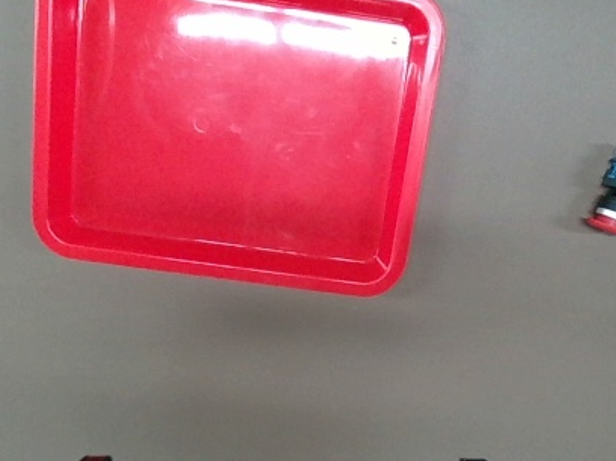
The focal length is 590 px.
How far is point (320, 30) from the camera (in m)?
0.500
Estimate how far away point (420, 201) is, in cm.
53.6
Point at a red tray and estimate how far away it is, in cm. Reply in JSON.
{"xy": [229, 122], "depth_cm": 51.8}
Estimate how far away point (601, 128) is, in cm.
52.2
